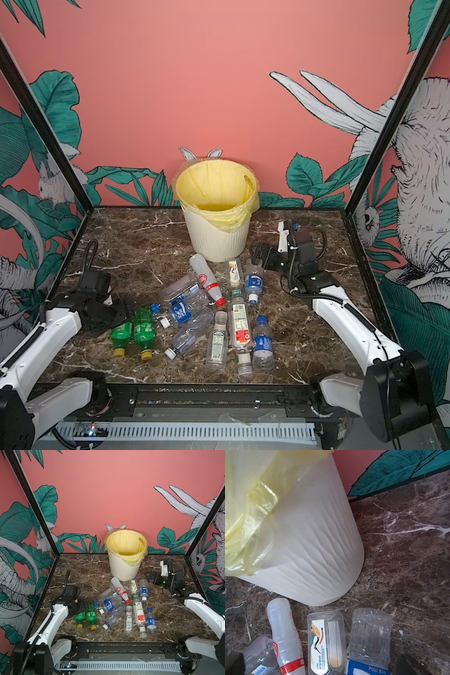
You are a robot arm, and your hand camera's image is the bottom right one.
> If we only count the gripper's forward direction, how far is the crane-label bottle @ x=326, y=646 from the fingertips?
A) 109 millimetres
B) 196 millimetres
A
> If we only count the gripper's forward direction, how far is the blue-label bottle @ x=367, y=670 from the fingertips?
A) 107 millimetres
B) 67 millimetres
B
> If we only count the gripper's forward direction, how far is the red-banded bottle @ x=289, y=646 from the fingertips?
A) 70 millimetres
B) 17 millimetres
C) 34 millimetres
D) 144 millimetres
D
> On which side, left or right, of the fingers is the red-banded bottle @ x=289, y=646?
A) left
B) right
A
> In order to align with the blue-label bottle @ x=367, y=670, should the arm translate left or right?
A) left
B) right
B
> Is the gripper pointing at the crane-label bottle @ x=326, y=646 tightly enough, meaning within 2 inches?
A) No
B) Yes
A
